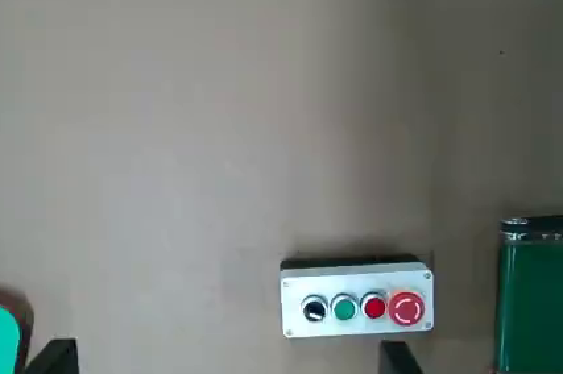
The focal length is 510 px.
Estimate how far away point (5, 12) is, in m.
0.607
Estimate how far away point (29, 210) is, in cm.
63.9
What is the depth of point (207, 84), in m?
0.611
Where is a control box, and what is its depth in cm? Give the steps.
Position in the image: (381, 298)
Edge pixels: (281, 300), (433, 298)
Size in the image = √((433 − 281)² + (300 − 298)²) = 152 px
Actual size ≈ 16.9 cm
Depth = focal length × actual size / size in the image = 510 × 16.9 / 152 = 56.7 cm
